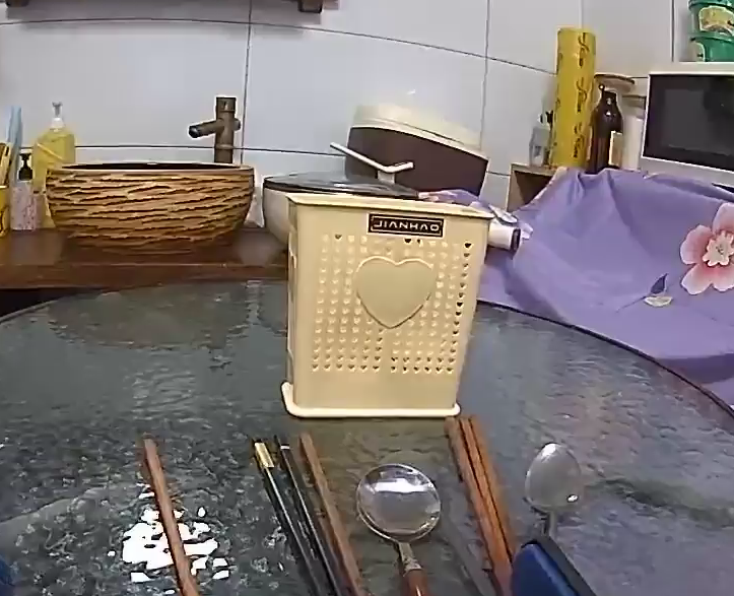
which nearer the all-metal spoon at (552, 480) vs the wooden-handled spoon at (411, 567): the wooden-handled spoon
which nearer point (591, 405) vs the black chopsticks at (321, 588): the black chopsticks at (321, 588)
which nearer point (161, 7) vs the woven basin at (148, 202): the woven basin at (148, 202)
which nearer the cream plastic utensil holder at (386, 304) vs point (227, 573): point (227, 573)
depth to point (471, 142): 134.8 centimeters
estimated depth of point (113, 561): 26.1 centimeters
